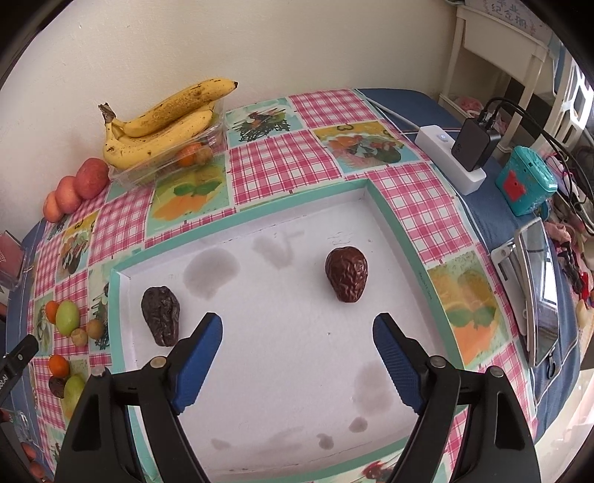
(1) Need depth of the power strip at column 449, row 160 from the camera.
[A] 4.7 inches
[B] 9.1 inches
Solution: B
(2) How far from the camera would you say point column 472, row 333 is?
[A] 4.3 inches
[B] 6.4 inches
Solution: B
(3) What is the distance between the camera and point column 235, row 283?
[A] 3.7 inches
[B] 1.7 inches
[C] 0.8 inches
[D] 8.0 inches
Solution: D
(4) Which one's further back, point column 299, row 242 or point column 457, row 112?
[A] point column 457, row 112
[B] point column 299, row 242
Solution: A
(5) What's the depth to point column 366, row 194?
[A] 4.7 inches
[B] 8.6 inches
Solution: B
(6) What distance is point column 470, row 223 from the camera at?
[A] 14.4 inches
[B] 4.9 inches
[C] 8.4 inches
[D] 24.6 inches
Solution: C
